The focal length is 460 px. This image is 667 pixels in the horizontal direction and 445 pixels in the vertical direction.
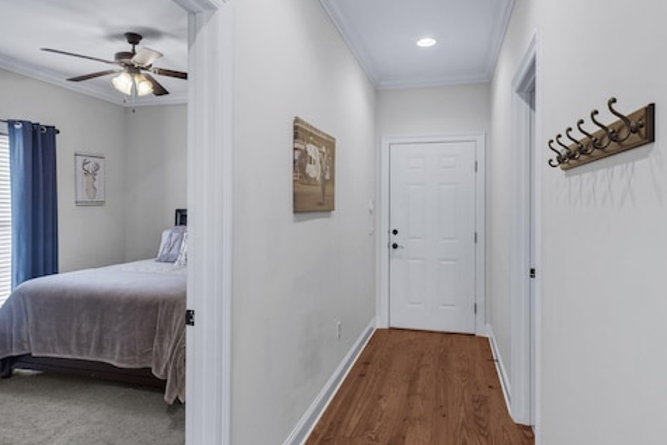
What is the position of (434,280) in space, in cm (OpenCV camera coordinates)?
(103, 59, 475)

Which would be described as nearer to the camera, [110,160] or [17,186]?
[17,186]

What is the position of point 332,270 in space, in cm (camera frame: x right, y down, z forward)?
(-1, 33, 315)

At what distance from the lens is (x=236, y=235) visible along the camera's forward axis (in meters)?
1.78

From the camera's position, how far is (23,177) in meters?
4.39

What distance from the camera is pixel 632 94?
1.02 m

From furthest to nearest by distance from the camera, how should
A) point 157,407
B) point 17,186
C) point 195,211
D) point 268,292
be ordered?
point 17,186
point 157,407
point 268,292
point 195,211

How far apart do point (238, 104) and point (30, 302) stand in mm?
2691

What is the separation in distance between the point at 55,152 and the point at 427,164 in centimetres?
382

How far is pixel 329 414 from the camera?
2.87 meters

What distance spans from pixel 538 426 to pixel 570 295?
75 cm

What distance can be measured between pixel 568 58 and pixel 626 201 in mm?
710

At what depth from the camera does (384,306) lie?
487 cm

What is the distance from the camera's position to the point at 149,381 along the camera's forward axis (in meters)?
3.19

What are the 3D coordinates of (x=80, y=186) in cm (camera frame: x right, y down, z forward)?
(-283, -41, 509)

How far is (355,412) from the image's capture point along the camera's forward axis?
2906mm

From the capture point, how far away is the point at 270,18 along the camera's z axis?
2.09 meters

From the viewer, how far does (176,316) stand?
3.07 m

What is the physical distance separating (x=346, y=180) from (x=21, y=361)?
2.82 metres

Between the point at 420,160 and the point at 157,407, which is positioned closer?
the point at 157,407

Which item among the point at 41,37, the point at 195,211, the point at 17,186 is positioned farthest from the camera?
the point at 17,186

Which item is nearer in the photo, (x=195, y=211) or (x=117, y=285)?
(x=195, y=211)

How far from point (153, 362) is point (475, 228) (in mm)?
3144
